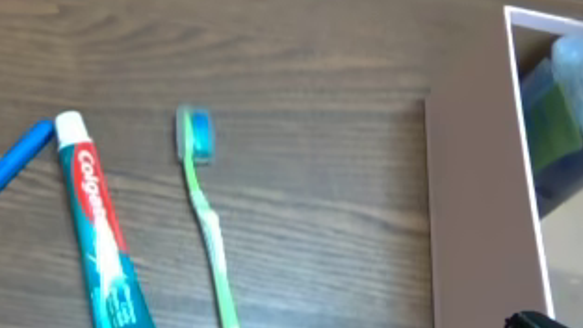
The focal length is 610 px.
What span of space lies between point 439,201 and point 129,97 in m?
0.209

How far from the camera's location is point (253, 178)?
383 mm

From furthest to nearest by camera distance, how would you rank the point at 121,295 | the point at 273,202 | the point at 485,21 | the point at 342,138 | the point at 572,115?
the point at 485,21 → the point at 342,138 → the point at 273,202 → the point at 572,115 → the point at 121,295

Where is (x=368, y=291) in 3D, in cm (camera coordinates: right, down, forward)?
(4.4, 7.5, 37.2)

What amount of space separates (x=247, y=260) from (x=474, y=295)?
0.405 feet

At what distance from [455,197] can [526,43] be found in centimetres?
10.1

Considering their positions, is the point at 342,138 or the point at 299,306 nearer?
the point at 299,306

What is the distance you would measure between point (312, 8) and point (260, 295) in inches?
8.87

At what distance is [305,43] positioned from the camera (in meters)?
0.443

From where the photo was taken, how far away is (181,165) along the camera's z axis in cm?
37.3

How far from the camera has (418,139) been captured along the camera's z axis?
43.2 centimetres

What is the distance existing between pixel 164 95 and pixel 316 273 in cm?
14.9

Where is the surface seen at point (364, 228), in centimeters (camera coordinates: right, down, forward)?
(4.4, 4.0, 38.9)

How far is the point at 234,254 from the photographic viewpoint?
0.358m

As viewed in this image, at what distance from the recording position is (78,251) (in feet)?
1.091

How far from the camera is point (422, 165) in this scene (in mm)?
423

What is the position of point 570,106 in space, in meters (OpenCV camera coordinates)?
(0.149, -0.032, 0.345)

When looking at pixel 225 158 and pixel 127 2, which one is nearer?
pixel 225 158

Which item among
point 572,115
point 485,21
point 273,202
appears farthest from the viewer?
point 485,21

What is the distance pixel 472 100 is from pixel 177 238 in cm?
19.5

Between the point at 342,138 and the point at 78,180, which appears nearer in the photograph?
the point at 78,180

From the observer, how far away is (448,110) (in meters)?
0.407

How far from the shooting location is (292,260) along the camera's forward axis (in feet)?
1.203
